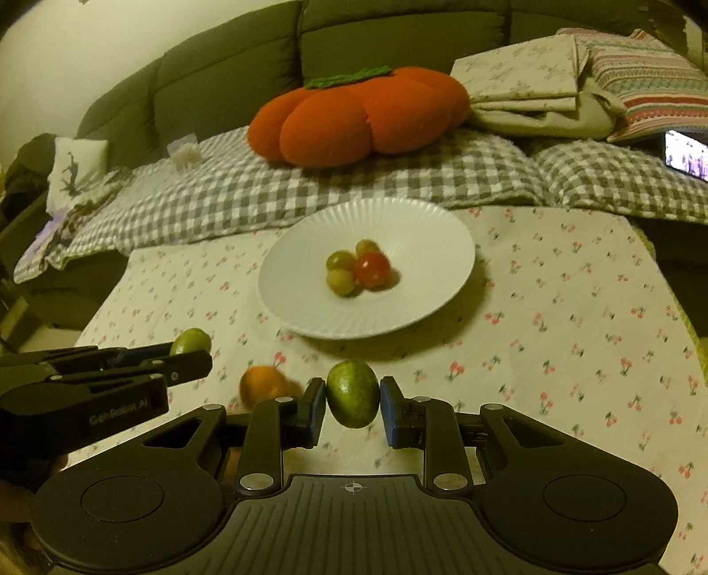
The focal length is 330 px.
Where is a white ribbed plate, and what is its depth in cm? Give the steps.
Pixel: (421, 230)
Opposite edges: (260, 299), (471, 236)
Size in pixels = √((471 - 260)² + (299 - 236)²) = 220 px
True size ≈ 20.8 cm
Depth = focal length × true size / size in pixels = 330 × 20.8 / 220 = 31.2 cm
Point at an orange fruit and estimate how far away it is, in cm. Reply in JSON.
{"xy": [266, 385], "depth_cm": 23.8}
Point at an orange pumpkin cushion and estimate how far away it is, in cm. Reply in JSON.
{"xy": [359, 115], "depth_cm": 37.3}
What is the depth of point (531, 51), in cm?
43.0
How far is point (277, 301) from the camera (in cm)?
29.8
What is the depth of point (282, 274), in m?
0.332
